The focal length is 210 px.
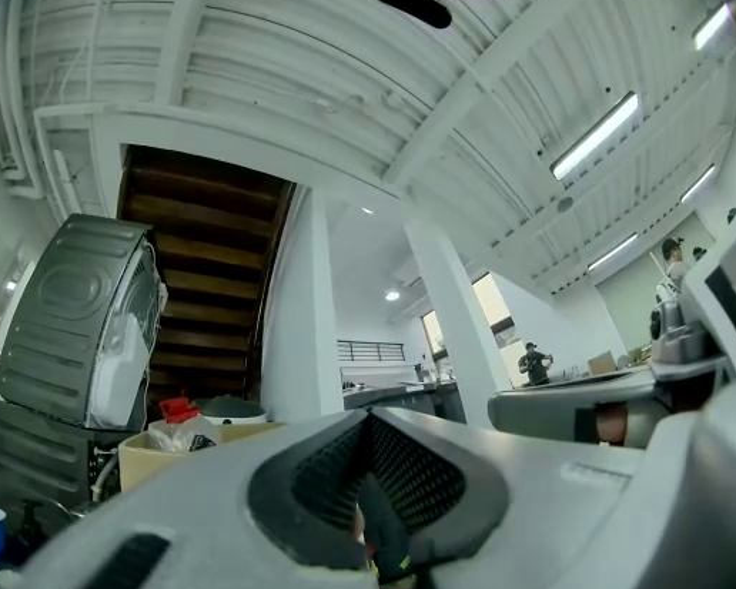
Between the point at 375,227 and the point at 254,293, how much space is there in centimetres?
346.9

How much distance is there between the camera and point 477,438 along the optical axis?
2.51 inches

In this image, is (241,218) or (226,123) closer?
(226,123)

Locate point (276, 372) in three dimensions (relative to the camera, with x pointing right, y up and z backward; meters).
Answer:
(-0.671, -0.570, -1.431)

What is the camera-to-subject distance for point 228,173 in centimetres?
130.8

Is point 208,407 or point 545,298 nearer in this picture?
point 208,407

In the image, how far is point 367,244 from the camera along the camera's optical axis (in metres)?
4.987

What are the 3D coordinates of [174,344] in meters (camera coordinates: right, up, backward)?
(-1.728, -0.430, -1.496)

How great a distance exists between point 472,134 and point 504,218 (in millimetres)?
1213

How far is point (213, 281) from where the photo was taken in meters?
1.531

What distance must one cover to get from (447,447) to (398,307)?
284.33 inches

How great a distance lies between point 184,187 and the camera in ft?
3.807

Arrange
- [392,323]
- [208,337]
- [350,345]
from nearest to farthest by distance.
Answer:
[208,337] → [350,345] → [392,323]

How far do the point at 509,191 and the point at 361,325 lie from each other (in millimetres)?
6002

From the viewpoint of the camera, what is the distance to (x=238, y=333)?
6.071 ft

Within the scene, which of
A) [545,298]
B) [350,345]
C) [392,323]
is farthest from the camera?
[392,323]

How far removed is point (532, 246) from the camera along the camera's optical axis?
278.9 centimetres

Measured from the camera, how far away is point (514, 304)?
17.328 ft

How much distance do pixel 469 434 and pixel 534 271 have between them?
453.4 cm

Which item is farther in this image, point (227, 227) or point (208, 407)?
point (227, 227)

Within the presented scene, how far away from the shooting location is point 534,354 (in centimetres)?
413.9

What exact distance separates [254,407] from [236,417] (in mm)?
168

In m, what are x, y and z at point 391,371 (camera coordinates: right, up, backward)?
(0.759, -2.450, -6.558)
